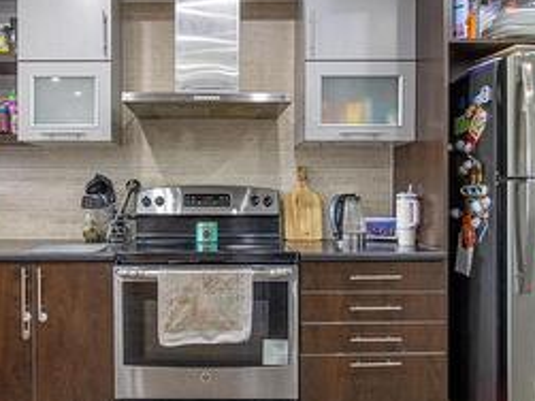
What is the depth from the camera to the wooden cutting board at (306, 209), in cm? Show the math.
Edges: (303, 166), (303, 243)
Real size parallel to the image plane ≈ 40.4 cm
Apparent size = 243 - 166 = 77 px
Focal length ≈ 560 px
Depth = focal length · real size / apparent size = 560 · 40.4 / 77 = 293.8 cm
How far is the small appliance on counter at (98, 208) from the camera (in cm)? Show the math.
Edges: (97, 173), (97, 243)
Real size parallel to the image plane ≈ 36.3 cm
Apparent size = 243 - 173 = 70 px
Depth = focal length · real size / apparent size = 560 · 36.3 / 70 = 290.4 cm
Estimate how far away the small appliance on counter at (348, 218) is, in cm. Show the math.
Edges: (346, 193), (347, 251)
Real size parallel to the image plane ≈ 29.7 cm
Apparent size = √((347 - 346)² + (251 - 193)²) = 58 px
Depth = focal length · real size / apparent size = 560 · 29.7 / 58 = 286.8 cm
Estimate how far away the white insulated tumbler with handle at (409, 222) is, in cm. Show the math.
Edges: (409, 185), (409, 250)
Real size parallel to the image plane ≈ 29.2 cm
Apparent size = 250 - 185 = 65 px
Depth = focal length · real size / apparent size = 560 · 29.2 / 65 = 251.6 cm
